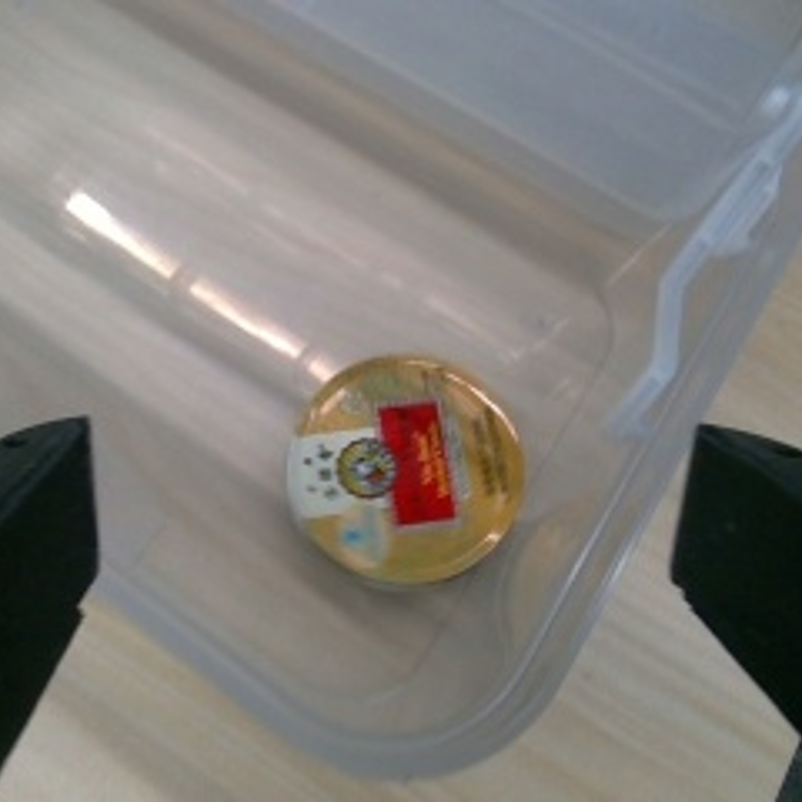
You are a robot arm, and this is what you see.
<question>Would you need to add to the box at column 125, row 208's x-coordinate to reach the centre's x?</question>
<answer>yes</answer>
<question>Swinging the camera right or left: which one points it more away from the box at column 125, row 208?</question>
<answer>right</answer>
